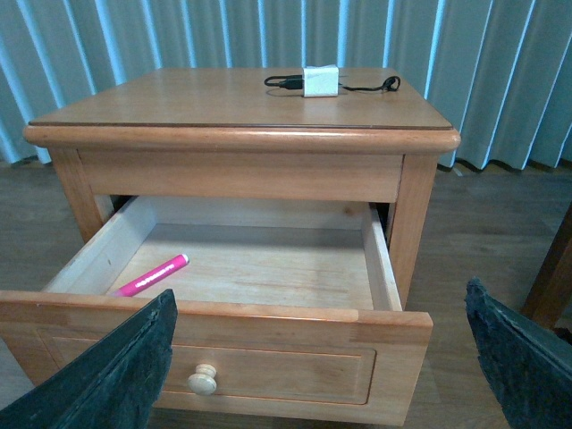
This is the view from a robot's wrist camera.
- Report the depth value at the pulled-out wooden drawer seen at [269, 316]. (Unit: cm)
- 27.4 cm
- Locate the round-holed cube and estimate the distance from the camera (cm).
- no round-holed cube in view
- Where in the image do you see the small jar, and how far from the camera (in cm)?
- small jar not found
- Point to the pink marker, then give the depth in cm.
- [153, 274], 46.2 cm
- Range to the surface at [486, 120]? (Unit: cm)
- 146.5 cm
